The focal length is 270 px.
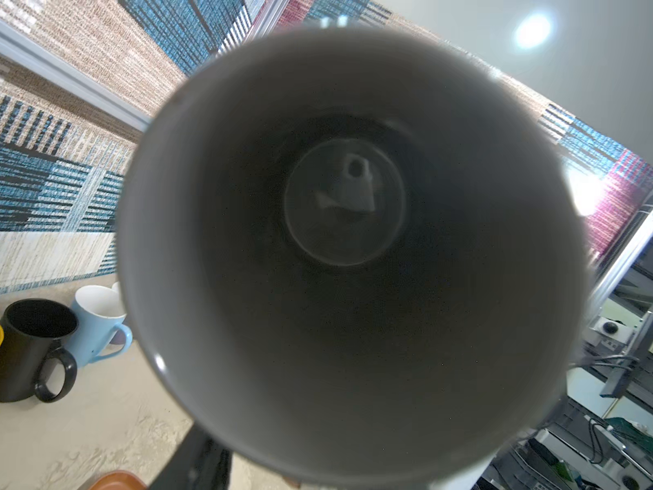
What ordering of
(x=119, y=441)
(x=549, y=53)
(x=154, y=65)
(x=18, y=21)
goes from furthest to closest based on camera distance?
1. (x=549, y=53)
2. (x=154, y=65)
3. (x=119, y=441)
4. (x=18, y=21)

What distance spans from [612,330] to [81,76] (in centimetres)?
110.7

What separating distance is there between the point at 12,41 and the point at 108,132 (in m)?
0.235

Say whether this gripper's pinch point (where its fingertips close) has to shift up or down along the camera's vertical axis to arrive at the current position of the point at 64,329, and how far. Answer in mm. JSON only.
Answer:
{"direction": "down", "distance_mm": 69}

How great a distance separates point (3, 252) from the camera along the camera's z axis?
16.01 inches

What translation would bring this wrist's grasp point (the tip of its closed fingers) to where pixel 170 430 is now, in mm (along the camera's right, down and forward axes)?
(-247, 241, 339)

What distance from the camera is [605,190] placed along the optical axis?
2.384 ft

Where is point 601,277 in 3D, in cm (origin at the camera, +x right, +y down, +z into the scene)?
(62.1, 6.7, 72.0)

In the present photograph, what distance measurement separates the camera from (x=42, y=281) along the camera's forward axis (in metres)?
0.505

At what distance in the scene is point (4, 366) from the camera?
0.966 ft

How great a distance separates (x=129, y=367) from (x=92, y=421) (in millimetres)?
121

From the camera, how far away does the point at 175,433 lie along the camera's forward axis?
1.429ft

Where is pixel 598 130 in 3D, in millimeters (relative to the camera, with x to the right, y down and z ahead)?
(615, -245, 708)

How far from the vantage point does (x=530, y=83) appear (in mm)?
693

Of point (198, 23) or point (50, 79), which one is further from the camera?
point (198, 23)

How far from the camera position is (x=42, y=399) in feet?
1.062

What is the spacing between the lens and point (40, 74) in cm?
28.9

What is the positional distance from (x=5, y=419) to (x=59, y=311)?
128 millimetres

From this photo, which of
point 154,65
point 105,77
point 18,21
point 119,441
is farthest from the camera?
point 154,65

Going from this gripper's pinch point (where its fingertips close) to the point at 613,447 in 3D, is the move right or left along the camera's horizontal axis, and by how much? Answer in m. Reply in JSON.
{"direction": "right", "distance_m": 0.633}

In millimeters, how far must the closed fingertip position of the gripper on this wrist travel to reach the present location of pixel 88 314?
451

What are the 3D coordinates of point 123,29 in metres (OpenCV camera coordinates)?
(-0.333, -0.330, 0.399)

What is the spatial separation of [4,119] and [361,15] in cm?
76.3

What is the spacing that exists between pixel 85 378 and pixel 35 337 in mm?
140

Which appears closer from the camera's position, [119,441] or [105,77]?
[119,441]

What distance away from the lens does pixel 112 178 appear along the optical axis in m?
0.542

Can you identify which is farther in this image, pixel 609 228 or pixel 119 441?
pixel 609 228
